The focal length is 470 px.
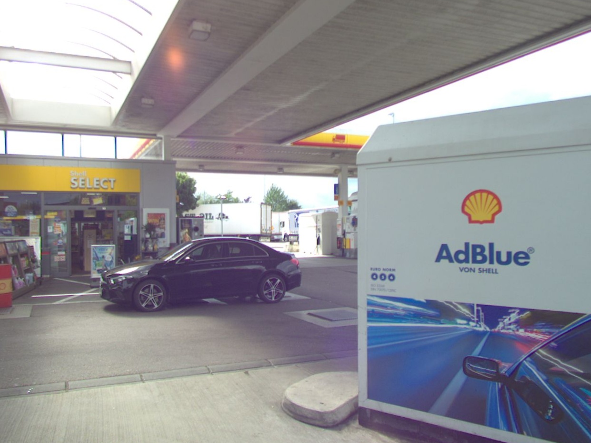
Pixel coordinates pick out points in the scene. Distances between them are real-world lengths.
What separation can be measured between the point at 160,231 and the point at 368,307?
9315 mm

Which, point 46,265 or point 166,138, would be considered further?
point 166,138

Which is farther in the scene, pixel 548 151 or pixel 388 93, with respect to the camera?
pixel 388 93

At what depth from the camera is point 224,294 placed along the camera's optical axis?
32.4 ft

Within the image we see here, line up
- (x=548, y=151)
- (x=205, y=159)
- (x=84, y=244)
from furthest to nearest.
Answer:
(x=205, y=159)
(x=84, y=244)
(x=548, y=151)

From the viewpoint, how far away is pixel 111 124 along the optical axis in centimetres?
1502

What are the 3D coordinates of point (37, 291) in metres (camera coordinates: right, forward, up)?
(-7.02, 12.17, -1.84)

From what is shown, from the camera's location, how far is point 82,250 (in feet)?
58.7

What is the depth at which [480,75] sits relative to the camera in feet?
10.7

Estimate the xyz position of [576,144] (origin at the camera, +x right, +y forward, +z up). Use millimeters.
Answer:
(1657, 3072, 445)

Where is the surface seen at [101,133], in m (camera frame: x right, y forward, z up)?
(-6.92, 16.22, 3.06)

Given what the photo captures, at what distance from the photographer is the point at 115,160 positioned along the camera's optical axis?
52.4 ft

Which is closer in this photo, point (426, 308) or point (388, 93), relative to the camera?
point (388, 93)

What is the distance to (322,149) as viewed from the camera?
20.8m

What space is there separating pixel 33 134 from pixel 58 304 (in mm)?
7808

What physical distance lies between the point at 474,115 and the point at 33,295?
1123 centimetres

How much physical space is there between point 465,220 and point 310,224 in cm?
2534

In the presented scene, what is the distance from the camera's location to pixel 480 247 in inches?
132

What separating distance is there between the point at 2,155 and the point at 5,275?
6925mm

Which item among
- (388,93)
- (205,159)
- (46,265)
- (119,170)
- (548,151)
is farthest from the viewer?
(205,159)

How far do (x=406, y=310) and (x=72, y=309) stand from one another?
686 cm

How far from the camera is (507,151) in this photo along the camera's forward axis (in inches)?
129

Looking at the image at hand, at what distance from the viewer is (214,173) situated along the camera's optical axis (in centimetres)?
2829
